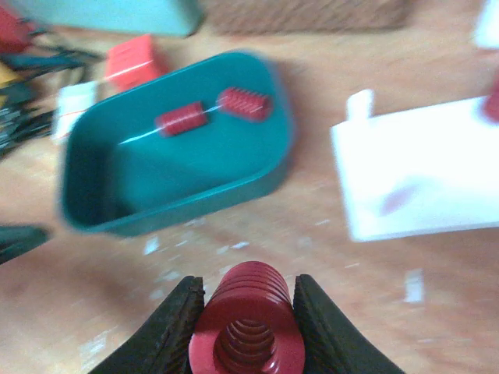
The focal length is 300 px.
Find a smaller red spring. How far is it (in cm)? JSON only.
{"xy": [250, 105], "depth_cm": 33.5}
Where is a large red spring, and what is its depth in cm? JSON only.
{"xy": [246, 334], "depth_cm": 9.6}
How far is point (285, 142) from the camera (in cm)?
25.9
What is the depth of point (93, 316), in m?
0.311
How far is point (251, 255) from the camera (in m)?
0.294
